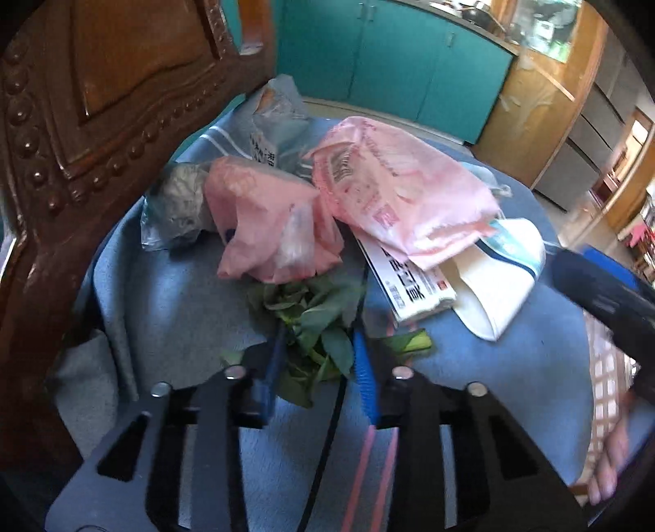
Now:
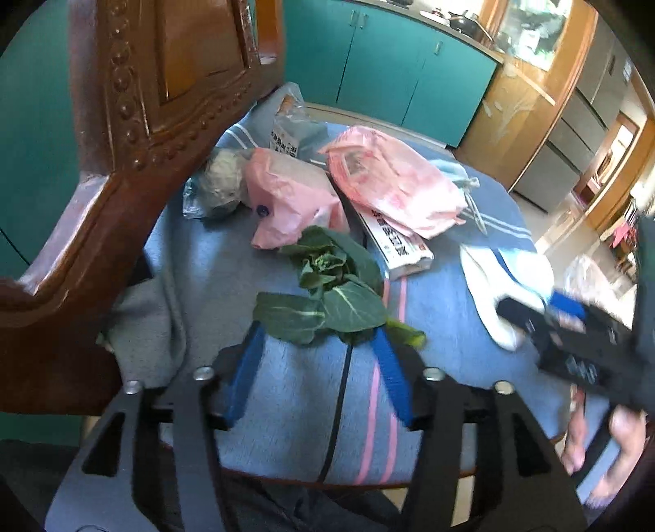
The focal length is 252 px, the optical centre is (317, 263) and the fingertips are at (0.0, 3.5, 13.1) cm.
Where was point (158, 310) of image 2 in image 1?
[102, 375]
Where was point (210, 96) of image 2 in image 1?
[165, 97]
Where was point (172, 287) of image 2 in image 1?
[123, 343]
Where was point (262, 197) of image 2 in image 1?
[226, 220]
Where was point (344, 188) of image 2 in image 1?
[328, 201]
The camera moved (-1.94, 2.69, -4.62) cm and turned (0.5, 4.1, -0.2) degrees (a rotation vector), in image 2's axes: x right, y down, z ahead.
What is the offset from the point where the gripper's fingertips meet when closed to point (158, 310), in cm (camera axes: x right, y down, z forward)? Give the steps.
Same point in image 1: (102, 375)
Lens distortion: too large to triangulate
Estimated depth ≈ 11.1 cm
Right of the camera ≈ -8.3 cm
Down from the camera ≈ 2.5 cm
Offset = (right, down, depth) − fingertips = (-8.3, 2.5, 11.1) − (0.0, 3.5, 13.1) = (-8.3, -1.0, -2.0) cm
Between the fingers? no
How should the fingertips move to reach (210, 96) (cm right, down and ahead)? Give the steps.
Same point in image 1: (165, 97)
Lens distortion: too large to triangulate
Estimated depth ≈ 13.9 cm
Right of the camera ≈ -7.6 cm
Down from the camera ≈ -11.9 cm
Offset = (right, down, depth) − fingertips = (-7.6, -11.9, 13.9) − (0.0, 3.5, 13.1) = (-7.6, -15.4, 0.8) cm
Between the fingers? no
